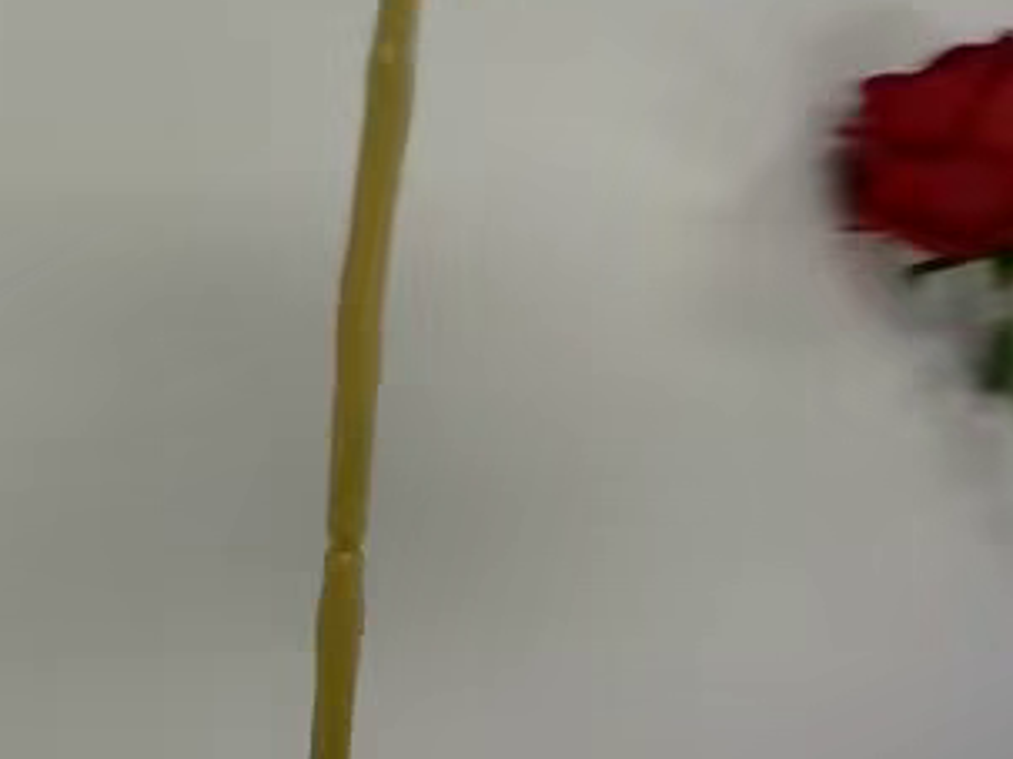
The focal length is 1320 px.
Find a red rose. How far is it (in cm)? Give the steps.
Location: (967, 152)
Edge pixels: (940, 57), (1009, 249)
Size in pixels = sqrt((1009 - 940)^2 + (249 - 57)^2) = 204 px
Actual size: about 6.4 cm
Distance from the camera = focal length * actual size / size in pixels = 1320 * 6.4 / 204 = 41.4 cm
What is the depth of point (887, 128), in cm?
41.6
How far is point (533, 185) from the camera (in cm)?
41.6
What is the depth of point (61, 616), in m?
0.34
